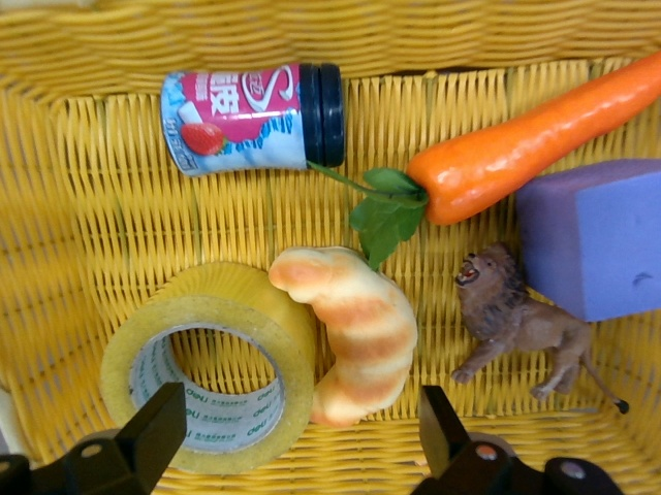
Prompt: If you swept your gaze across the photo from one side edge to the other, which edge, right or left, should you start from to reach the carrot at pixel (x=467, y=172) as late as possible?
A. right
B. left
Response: B. left

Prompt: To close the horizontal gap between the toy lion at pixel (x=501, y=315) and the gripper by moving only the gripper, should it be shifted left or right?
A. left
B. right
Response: B. right

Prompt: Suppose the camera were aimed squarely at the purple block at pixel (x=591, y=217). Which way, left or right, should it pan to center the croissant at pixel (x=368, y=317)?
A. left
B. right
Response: A. left

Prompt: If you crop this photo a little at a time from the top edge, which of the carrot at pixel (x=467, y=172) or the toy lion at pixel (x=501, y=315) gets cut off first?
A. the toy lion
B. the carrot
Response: B. the carrot

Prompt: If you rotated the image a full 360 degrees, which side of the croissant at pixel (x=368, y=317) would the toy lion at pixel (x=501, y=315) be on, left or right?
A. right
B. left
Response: A. right

